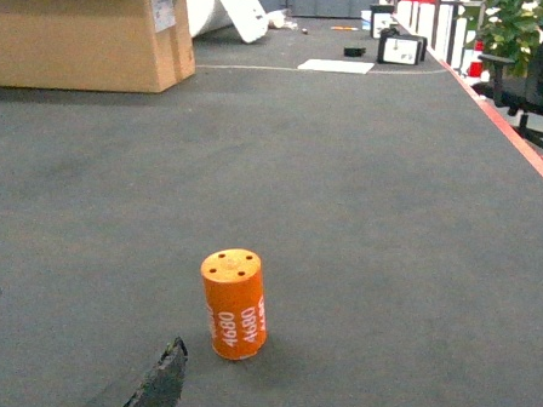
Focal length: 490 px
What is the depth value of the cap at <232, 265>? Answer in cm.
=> Roughly 37.5 cm.
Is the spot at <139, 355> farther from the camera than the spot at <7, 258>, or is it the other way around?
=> The spot at <7, 258>.
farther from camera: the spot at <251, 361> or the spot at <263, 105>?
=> The spot at <263, 105>.
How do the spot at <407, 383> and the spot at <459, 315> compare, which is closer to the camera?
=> The spot at <407, 383>.
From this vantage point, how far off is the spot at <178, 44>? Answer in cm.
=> Roughly 131.5 cm.
